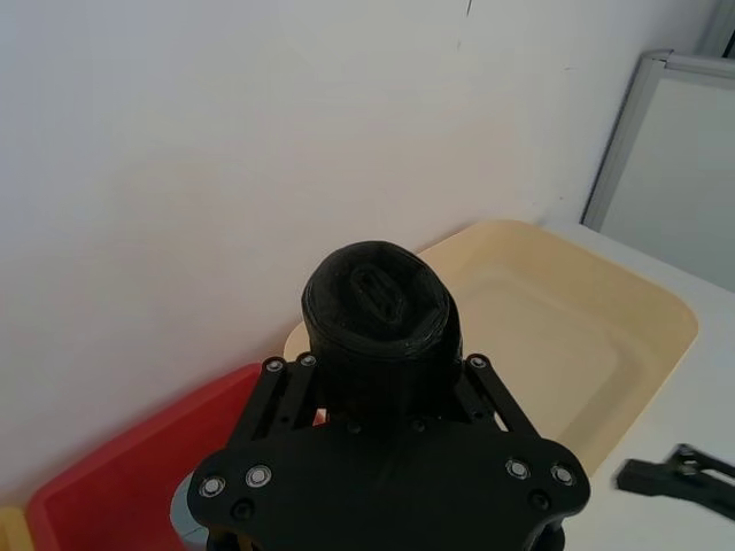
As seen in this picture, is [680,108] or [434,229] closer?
[434,229]

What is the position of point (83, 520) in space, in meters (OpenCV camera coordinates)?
(-0.202, 0.174, 0.319)

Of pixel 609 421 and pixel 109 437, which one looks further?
pixel 609 421

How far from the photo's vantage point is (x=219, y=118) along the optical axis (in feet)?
0.959

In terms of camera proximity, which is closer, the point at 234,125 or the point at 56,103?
the point at 56,103

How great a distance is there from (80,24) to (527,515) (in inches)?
10.88

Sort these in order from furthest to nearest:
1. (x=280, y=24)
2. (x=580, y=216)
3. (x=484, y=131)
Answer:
(x=580, y=216), (x=484, y=131), (x=280, y=24)

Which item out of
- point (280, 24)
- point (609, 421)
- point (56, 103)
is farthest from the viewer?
point (609, 421)

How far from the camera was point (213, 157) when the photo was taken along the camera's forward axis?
302 millimetres

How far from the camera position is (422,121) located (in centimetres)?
42.7

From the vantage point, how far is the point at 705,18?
0.841 m

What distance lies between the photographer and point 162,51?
25.0 centimetres

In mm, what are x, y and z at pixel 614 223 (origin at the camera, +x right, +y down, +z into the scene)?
(472, -102, 851)

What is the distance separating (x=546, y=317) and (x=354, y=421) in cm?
47.5

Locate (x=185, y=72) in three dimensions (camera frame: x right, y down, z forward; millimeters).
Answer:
(-106, -120, 263)

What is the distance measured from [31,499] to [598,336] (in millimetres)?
545

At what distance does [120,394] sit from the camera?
1.102 ft

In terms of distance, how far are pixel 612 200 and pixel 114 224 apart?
838 millimetres

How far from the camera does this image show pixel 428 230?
520 mm

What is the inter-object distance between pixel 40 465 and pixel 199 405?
0.110 meters

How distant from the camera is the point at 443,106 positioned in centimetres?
43.7

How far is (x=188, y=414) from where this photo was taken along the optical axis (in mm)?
354

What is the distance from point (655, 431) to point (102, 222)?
0.510 metres
